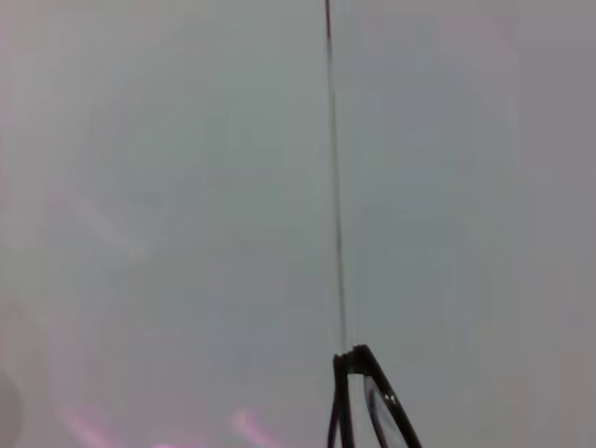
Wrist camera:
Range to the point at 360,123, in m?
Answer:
It's roughly 0.786 meters from the lens.
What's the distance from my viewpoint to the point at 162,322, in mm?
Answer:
The point at 162,322 sits about 743 millimeters away.
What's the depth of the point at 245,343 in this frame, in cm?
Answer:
Around 73.8 centimeters.
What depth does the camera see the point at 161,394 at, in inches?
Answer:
Depth: 28.6 inches.
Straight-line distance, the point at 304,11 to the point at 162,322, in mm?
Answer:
Somewhere around 369 millimeters.
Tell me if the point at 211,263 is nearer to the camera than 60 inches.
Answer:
yes
